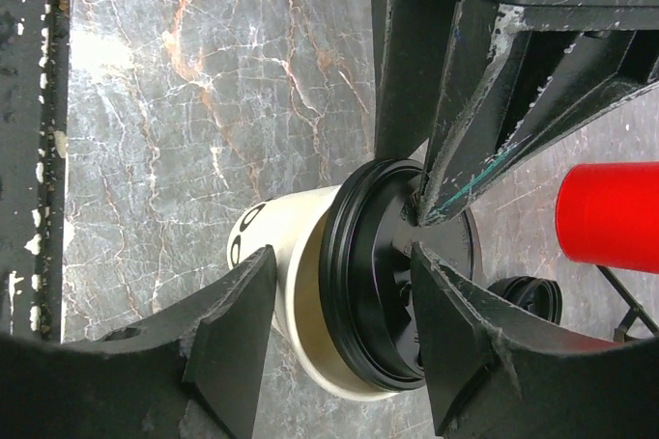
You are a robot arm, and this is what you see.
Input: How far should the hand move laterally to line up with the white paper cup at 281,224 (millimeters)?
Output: 25 millimeters left.
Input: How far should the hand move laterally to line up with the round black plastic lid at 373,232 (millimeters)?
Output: 11 millimeters right.
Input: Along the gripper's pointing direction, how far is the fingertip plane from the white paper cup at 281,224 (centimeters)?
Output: Roughly 2.2 centimeters.
